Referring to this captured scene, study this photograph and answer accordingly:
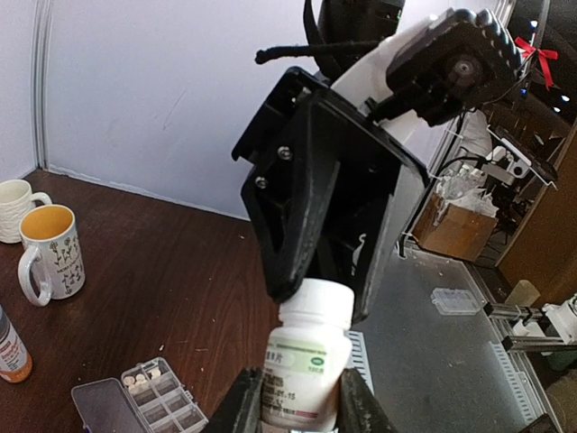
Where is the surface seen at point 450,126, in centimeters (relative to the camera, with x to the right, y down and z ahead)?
(35.5, -22.9, 61.6)

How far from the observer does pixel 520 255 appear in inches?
91.84

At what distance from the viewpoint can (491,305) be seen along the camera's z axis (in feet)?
2.094

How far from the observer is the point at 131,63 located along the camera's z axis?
1.786 ft

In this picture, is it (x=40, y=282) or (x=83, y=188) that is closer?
(x=40, y=282)

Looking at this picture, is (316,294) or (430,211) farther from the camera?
(430,211)

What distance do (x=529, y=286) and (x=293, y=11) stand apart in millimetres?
2605

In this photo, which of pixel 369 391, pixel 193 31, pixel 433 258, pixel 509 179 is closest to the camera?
pixel 369 391

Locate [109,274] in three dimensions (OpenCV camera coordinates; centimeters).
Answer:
(-31.1, 8.1, 43.5)

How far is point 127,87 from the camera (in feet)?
1.878

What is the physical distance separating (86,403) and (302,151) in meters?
0.377

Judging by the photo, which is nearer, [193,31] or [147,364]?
[147,364]

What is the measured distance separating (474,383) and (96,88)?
1.025 metres

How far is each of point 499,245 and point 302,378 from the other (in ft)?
11.272

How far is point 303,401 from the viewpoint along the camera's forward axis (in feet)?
0.260

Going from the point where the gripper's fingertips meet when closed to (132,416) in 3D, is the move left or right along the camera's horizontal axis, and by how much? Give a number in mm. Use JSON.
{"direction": "left", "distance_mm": 193}

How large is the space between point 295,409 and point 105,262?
49.8cm

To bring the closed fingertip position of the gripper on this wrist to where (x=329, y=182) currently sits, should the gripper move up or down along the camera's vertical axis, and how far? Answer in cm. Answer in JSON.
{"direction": "up", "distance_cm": 6.9}

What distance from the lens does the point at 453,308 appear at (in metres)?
0.605

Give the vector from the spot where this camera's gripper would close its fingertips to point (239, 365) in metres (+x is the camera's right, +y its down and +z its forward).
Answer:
(-0.081, 0.140, 0.292)

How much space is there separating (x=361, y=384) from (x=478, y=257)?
927 mm

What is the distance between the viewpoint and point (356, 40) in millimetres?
168

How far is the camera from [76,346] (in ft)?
1.026

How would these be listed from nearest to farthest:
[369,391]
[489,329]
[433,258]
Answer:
[369,391]
[489,329]
[433,258]

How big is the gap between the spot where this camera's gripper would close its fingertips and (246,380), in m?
0.021

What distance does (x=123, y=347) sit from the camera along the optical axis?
1.128 feet

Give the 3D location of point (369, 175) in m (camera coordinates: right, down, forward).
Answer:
(0.035, -0.025, 0.144)
